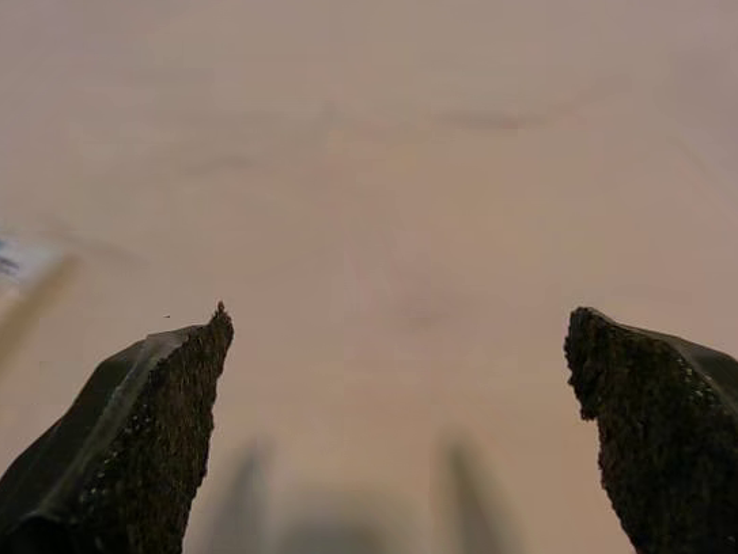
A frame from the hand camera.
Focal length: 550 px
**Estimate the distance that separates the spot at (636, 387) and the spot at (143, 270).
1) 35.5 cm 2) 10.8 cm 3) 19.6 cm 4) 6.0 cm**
3

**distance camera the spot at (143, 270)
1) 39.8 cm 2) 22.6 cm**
2

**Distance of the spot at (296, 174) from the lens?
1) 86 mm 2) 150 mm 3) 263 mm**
3

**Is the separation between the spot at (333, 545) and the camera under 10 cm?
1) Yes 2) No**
2

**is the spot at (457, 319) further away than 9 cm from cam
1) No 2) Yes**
2

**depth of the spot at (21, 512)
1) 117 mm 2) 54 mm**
2

